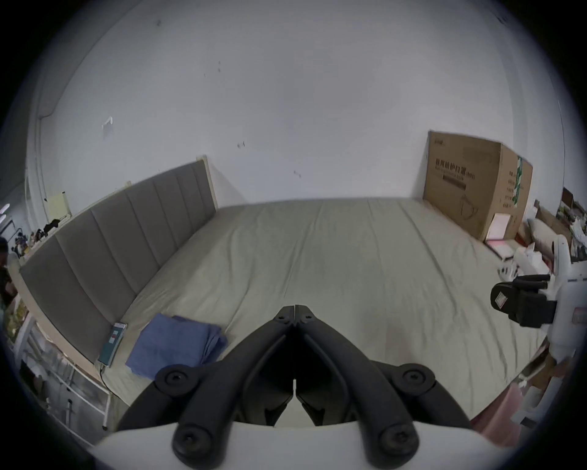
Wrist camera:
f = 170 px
**I'm checking: the point at (379, 124) further than 80 inches from the camera?
(A) No
(B) Yes**
(A) No

**Is the point at (297, 196) or the point at (428, 247) the nearer one?
(A) the point at (428, 247)
(B) the point at (297, 196)**
(A) the point at (428, 247)

**Looking at this photo, is the point at (420, 297) or the point at (376, 250) farther from where the picture was taken?
(A) the point at (376, 250)
(B) the point at (420, 297)**
(A) the point at (376, 250)

**Could you work out the distance between the point at (367, 212) and the point at (379, 124)?
(A) 5 inches
(B) 47 inches
(C) 11 inches
(D) 23 inches**
(D) 23 inches

**Please determine whether the point at (392, 319) is closer to the camera than the point at (367, 212).
(A) No
(B) Yes**
(B) Yes

**If I drew a straight line from the point at (376, 250) to the point at (428, 247), how long would it be?
(A) 32 inches
(B) 5 inches
(C) 17 inches
(D) 9 inches**
(D) 9 inches

